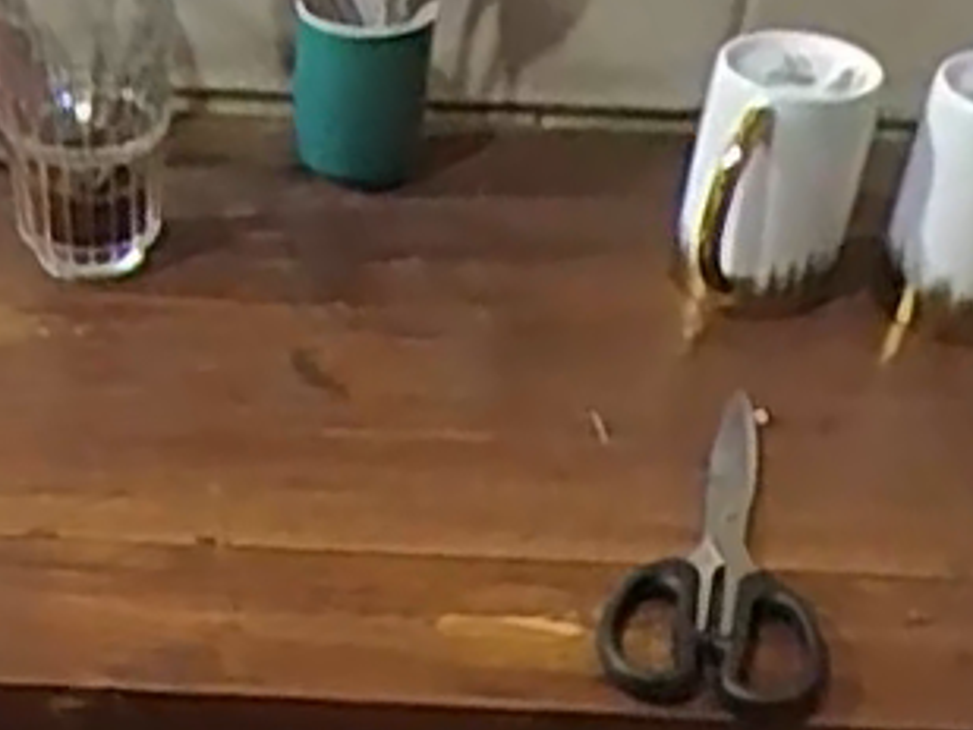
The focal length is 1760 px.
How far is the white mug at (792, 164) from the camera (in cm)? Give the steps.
Edges: (808, 31), (749, 295)
Actual size across the view ≈ 11.8 cm
Size in the image = sqrt((808 - 749)^2 + (295 - 31)^2) = 271 px
Depth = focal length * actual size / size in the image = 1760 * 11.8 / 271 = 76.6 cm
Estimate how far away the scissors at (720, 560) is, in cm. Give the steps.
Edges: (735, 393), (735, 713)
Actual size across the view ≈ 11.8 cm
Size in the image = 713 - 393 = 320 px
Depth = focal length * actual size / size in the image = 1760 * 11.8 / 320 = 64.9 cm
